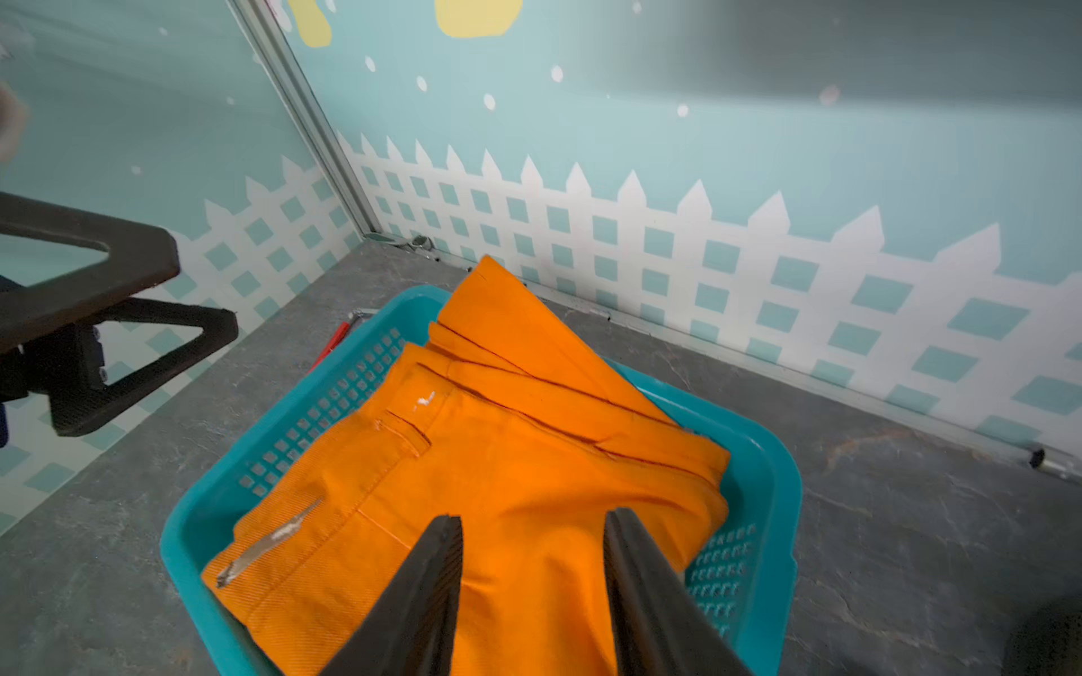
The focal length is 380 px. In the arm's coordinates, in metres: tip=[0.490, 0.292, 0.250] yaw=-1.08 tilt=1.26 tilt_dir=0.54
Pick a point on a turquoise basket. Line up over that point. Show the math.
Turquoise basket: pixel (741, 573)
Going straight down, the gripper lands at: (581, 653)
Offset right in the image: about 0.092 m
Offset up in the image: about 0.032 m
Image right, in the arm's axes = (cos(yaw), sin(yaw)) = (cos(-1.08), sin(-1.08)) = (0.471, -0.882)
Image up, in the arm's axes = (-sin(yaw), cos(yaw)) = (0.882, 0.471)
Move = offset right * image right + offset up * image up = 0.092 * (0.471, -0.882) + 0.032 * (0.882, 0.471) = (0.072, -0.066) m
New position = tip + move = (0.490, 0.292) + (0.072, -0.066) = (0.562, 0.226) m
Distance to move = sqrt(0.072^2 + (-0.066)^2) = 0.098 m
Lined up before the move (within 0.02 m)? 0.098 >= 0.02, so no
